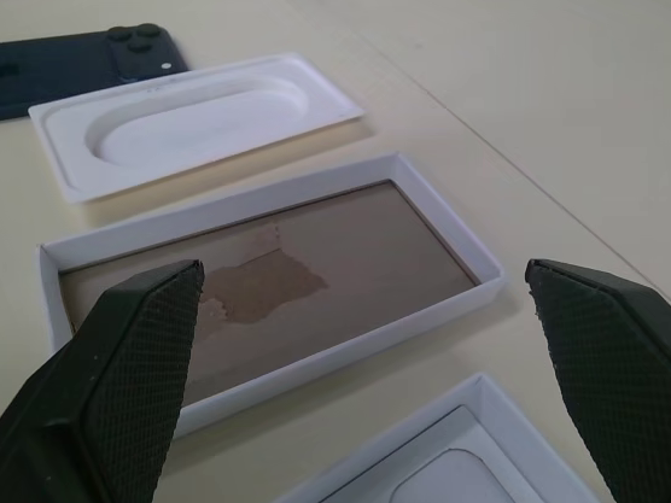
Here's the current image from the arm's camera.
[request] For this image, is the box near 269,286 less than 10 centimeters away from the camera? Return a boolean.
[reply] false
